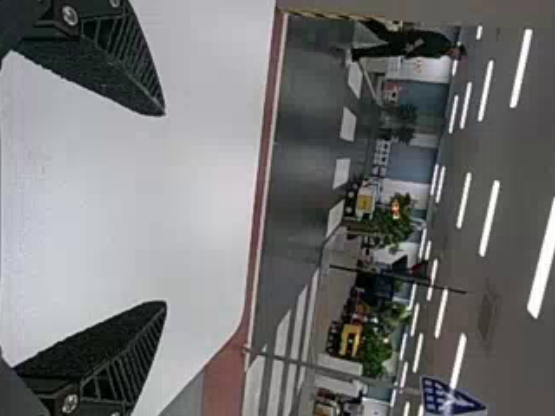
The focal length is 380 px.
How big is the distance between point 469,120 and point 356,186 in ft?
11.257

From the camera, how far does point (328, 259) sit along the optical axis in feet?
23.475

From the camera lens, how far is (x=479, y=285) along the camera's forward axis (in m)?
6.066

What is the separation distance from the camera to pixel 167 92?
38.0 centimetres

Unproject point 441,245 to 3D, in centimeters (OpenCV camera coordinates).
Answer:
(493.8, 112.2, 1090.2)

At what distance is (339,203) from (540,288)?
4.567m

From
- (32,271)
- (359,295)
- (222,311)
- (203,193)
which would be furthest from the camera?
(359,295)

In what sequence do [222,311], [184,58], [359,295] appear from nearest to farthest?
[184,58] → [222,311] → [359,295]

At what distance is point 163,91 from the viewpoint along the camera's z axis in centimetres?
37.6

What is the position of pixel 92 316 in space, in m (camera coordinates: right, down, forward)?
(-0.155, 0.092, 0.335)

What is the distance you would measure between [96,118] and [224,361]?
9.746 feet

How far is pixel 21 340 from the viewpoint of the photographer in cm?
27.3

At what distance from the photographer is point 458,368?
6363mm

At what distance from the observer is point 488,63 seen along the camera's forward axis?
8.212 m

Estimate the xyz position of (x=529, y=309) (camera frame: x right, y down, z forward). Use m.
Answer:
(2.695, 1.087, 3.759)

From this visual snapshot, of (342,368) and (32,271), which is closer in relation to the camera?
(32,271)

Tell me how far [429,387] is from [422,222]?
1089.6cm

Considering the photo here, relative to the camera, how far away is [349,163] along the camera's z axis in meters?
8.516

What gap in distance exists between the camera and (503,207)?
5.410 m

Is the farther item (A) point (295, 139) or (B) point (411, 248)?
(B) point (411, 248)

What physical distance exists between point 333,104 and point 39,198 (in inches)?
223.74

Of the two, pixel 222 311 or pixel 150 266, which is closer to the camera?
pixel 150 266

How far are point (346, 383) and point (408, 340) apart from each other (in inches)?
222.71
